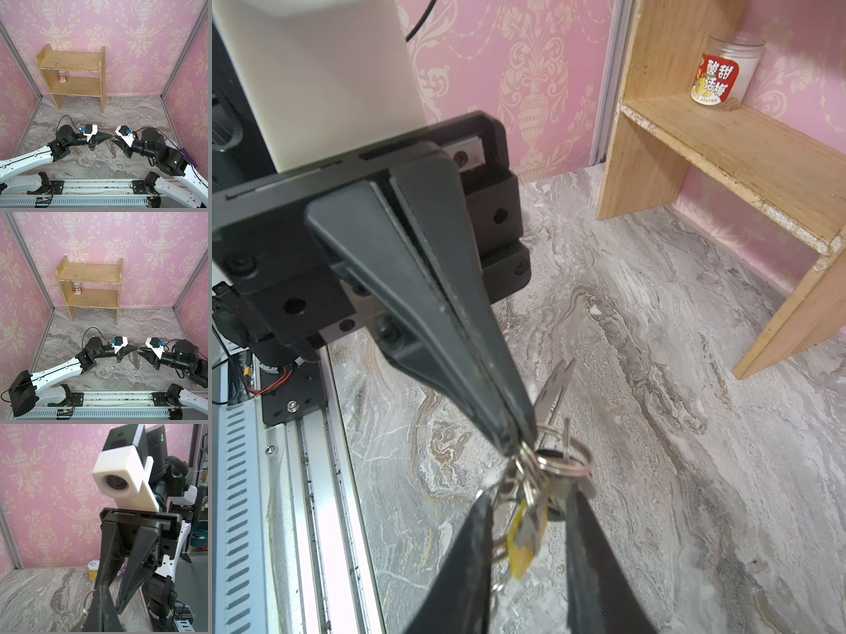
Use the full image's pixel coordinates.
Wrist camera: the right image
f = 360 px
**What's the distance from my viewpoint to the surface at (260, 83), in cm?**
Its depth is about 9.6 cm.

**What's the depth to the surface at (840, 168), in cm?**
Depth: 45.6 cm.

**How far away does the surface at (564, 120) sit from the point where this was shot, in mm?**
About 843 mm from the camera.

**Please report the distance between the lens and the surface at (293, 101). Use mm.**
Looks like 103 mm.

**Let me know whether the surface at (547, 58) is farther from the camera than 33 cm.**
yes

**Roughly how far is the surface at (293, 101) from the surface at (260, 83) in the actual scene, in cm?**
The distance is about 0.8 cm.

